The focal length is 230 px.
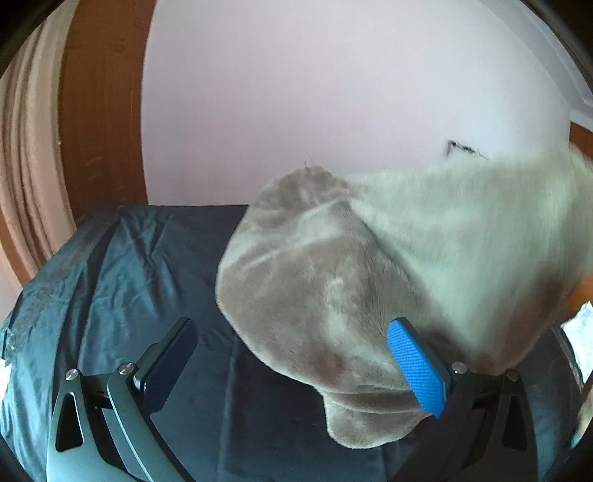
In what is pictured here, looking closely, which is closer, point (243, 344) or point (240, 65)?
point (243, 344)

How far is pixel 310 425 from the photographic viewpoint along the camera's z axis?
6.25 inches

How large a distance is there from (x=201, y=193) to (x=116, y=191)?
66.9 centimetres

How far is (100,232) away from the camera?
33.8 cm

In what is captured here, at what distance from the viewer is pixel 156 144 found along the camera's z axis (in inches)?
53.74

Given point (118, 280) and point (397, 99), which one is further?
point (397, 99)

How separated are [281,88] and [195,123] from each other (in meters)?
0.637

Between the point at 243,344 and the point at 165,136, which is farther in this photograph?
the point at 165,136

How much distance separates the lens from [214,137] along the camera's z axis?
136.3 cm

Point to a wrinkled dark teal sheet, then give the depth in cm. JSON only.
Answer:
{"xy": [111, 281], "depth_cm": 25.7}

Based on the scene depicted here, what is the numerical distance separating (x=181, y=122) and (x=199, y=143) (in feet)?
0.745

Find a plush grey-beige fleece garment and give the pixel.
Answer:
(326, 296)

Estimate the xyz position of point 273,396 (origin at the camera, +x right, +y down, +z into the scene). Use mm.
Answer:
(-16, 131, 181)

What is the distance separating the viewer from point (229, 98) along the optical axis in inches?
47.07

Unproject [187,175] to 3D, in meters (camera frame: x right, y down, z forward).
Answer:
(-0.791, -0.607, 1.527)

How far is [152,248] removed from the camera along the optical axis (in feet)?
1.066

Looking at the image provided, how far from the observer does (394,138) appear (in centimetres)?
131.0

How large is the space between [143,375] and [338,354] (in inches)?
4.02

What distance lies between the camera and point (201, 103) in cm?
120.4
